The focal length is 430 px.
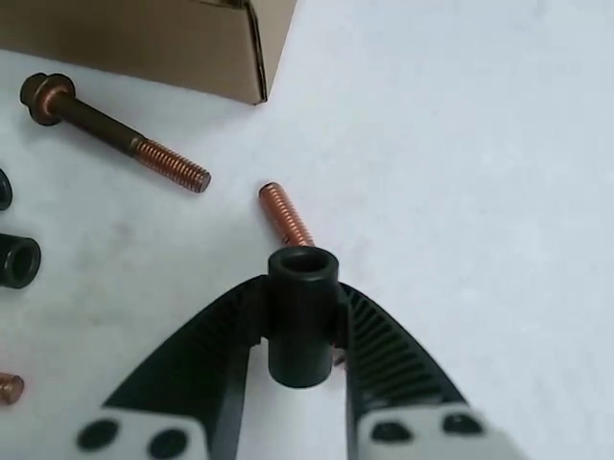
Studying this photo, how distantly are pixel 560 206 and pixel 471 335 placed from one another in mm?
62

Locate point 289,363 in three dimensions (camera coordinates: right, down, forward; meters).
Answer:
(-0.007, 0.039, 0.125)

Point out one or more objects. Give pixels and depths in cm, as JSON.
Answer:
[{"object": "sleeve", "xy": [302, 335], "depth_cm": 12.1}]

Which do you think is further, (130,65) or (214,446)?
(130,65)

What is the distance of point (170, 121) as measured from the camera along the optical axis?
171 mm

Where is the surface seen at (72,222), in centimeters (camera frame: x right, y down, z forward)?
(-8.9, -0.3, 16.0)

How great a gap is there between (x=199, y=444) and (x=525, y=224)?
14.0cm

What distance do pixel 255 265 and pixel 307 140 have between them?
0.053 metres

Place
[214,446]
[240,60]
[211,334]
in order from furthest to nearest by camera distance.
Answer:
[240,60] → [211,334] → [214,446]

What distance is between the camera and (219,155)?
0.168m

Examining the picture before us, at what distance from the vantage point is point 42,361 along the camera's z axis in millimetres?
149

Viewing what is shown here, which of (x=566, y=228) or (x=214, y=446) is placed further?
(x=566, y=228)

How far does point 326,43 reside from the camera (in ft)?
0.594

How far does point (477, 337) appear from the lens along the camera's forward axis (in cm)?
15.3

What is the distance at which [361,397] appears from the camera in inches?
3.32

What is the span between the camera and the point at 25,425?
0.471 ft

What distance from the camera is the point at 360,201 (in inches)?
6.48

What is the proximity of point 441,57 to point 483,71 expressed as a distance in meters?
0.018
